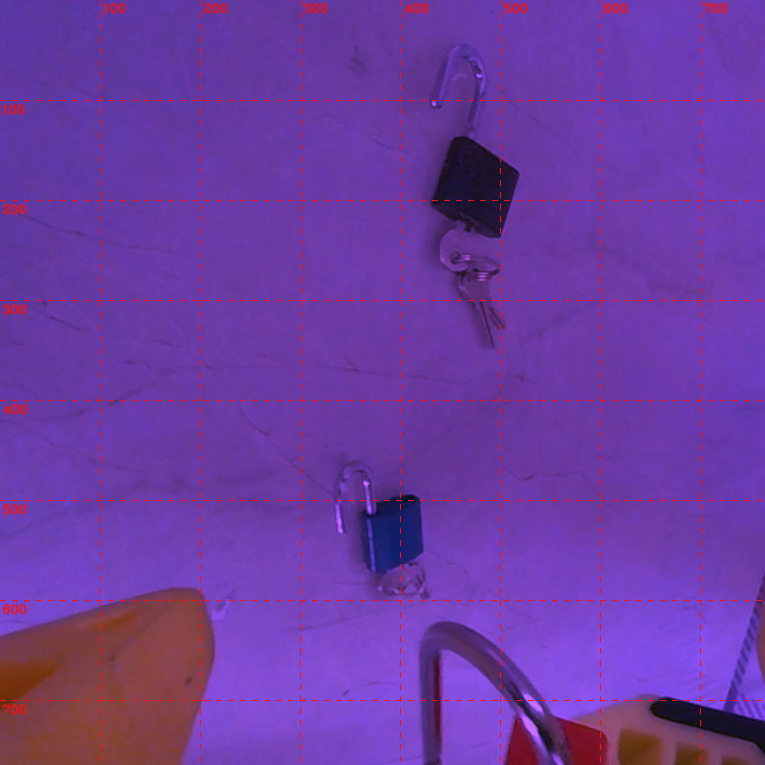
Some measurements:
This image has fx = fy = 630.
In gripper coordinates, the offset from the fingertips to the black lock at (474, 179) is 0.1 inches left, 1.5 inches up and 7.1 inches forward.
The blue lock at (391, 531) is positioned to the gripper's left.
